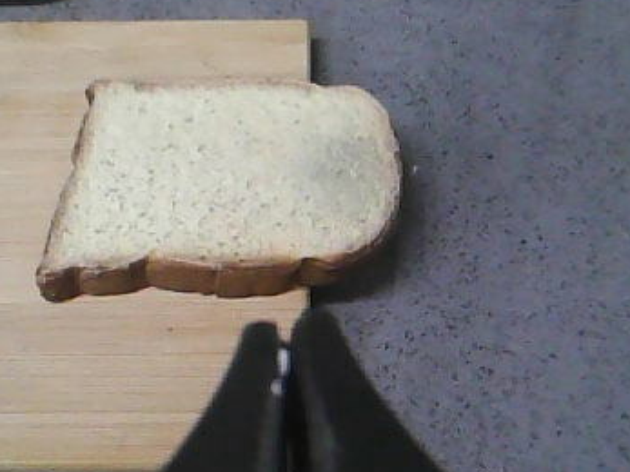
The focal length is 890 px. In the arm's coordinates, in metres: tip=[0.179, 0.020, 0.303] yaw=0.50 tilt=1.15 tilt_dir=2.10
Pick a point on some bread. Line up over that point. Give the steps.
Bread: pixel (211, 187)
Where the gripper would land: below the picture
Offset right in the picture ≈ -0.044 m
Offset up in the picture ≈ 0.184 m
Picture right, in the arm's axes = (cos(yaw), sin(yaw)) = (cos(0.50), sin(0.50)) = (0.878, 0.479)
Picture up, in the arm's axes = (-sin(yaw), cos(yaw)) = (-0.479, 0.878)
Move = offset right × picture right + offset up × picture up = -0.044 × (0.878, 0.479) + 0.184 × (-0.479, 0.878) = (-0.127, 0.140) m
Goal = tip + move = (0.179, 0.020) + (-0.127, 0.140) = (0.052, 0.160) m
Distance to move = √((-0.127)² + 0.140²) = 0.189 m
Lined up before moving (within 0.02 m)? 0.189 ≥ 0.02, so no
